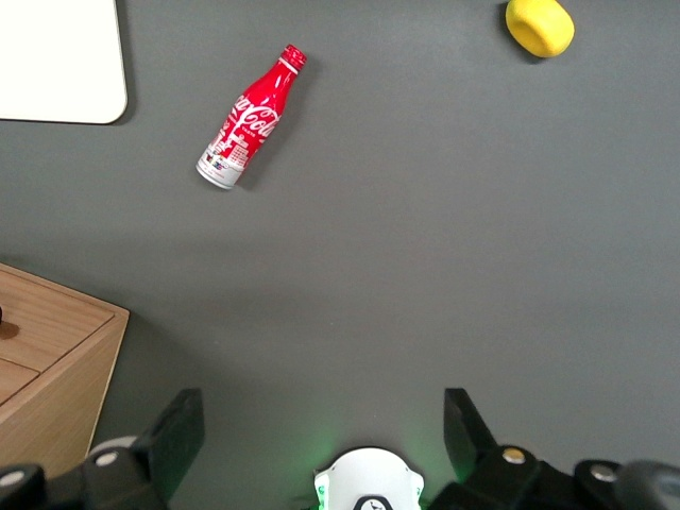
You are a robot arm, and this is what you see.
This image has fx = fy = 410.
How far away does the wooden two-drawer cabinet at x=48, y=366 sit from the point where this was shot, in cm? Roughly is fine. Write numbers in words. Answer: forty-five centimetres
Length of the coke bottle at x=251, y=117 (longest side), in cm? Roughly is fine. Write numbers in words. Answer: nineteen centimetres
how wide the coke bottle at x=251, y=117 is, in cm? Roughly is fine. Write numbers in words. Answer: five centimetres
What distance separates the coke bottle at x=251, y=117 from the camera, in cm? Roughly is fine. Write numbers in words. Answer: forty-seven centimetres
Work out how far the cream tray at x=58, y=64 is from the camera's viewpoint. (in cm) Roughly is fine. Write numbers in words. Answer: fifty centimetres
